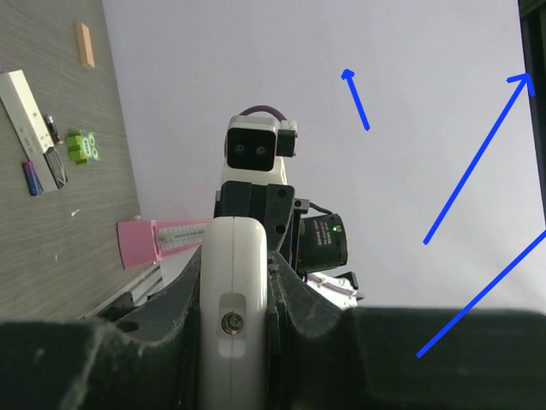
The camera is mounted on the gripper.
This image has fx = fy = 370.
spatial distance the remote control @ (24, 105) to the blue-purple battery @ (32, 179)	8.9 cm
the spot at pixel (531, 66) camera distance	242.4 cm
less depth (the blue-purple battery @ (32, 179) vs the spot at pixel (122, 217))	the blue-purple battery @ (32, 179)
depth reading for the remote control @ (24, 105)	42.3 cm
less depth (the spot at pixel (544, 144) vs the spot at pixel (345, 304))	the spot at pixel (345, 304)
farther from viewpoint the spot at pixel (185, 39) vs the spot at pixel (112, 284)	the spot at pixel (185, 39)
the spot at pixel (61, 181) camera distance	47.7 cm
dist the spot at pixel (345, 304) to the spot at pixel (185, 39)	67.6 cm
